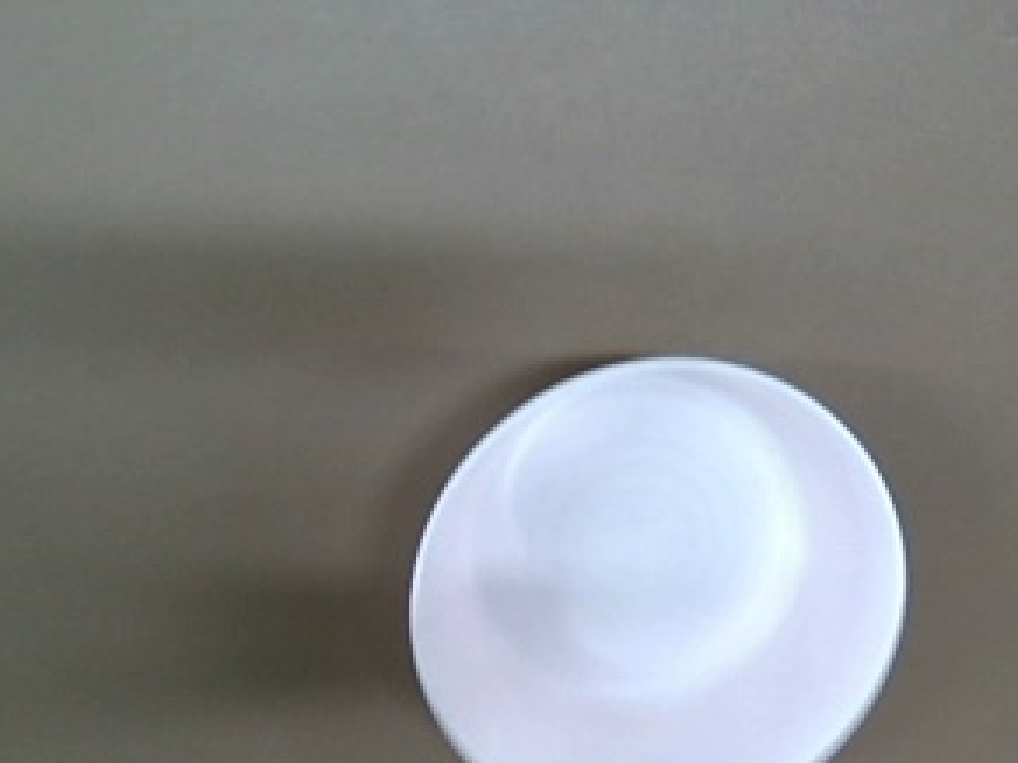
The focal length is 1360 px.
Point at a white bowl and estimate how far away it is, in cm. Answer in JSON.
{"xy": [662, 561], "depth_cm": 36.0}
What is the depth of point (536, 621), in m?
0.357
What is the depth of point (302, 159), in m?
0.330
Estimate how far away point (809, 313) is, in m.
0.358
